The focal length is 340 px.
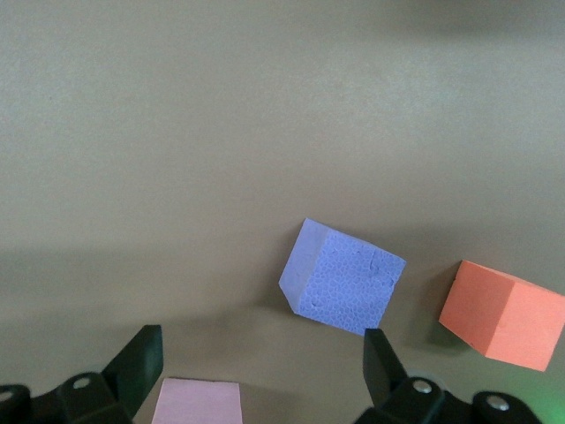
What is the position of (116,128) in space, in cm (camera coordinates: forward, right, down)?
(23.9, -11.9, -6.1)

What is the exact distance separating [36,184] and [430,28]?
12.46 inches

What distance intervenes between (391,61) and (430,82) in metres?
0.038

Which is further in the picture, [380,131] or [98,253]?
[380,131]

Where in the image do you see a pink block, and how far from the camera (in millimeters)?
[198, 402], 252 millimeters

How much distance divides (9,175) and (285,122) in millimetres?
196

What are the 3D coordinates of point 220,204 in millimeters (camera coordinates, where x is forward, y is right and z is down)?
(260, -49, -9)

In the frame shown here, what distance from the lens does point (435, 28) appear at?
270mm

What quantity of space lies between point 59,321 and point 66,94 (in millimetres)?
163

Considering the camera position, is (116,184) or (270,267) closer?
(116,184)

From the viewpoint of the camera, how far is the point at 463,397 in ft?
1.073

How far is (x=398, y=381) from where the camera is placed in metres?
0.114

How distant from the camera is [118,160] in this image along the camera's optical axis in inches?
9.55

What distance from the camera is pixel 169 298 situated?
0.263 meters

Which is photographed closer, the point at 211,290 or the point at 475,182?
the point at 211,290

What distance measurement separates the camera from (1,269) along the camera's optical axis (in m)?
0.239

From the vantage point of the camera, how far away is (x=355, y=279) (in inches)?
8.83

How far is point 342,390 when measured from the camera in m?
0.302
